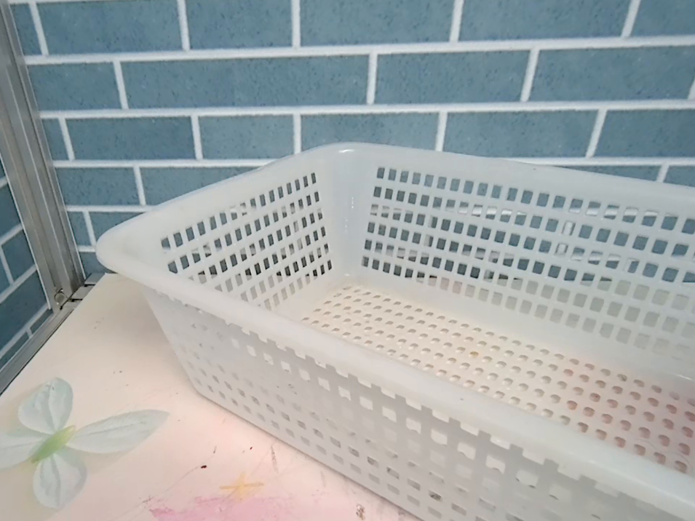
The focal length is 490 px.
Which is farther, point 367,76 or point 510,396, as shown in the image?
point 367,76

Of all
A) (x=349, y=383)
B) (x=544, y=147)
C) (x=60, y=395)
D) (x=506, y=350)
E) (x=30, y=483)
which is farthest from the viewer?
(x=544, y=147)

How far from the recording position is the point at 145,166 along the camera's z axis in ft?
1.480

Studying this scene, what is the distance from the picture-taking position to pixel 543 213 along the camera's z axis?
0.355 metres

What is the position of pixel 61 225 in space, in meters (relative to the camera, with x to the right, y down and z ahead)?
(-0.280, -0.031, 0.455)

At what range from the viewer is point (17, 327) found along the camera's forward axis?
416mm

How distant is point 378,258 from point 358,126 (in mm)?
105

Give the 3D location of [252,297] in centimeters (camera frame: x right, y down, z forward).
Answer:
(-7.2, 2.8, 35.9)

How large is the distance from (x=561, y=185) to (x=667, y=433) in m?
0.152

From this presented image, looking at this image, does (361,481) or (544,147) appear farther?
(544,147)

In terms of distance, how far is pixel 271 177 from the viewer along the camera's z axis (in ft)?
1.214

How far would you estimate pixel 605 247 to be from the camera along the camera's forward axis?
1.118 feet

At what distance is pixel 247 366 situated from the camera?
241 millimetres

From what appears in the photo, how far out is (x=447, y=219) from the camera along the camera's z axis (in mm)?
394

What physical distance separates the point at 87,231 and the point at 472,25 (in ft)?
1.257

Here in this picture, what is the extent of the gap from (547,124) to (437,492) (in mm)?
321

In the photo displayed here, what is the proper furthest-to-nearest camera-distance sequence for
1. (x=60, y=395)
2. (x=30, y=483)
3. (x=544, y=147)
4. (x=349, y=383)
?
(x=544, y=147)
(x=60, y=395)
(x=30, y=483)
(x=349, y=383)

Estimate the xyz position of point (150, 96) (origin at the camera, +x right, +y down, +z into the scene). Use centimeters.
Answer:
(-17.2, -12.8, 42.7)

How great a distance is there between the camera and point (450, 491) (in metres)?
0.199

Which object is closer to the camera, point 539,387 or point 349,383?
point 349,383

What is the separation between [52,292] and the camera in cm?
45.5

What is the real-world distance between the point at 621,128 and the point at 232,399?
371 mm

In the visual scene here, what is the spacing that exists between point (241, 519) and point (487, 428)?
14.0 centimetres
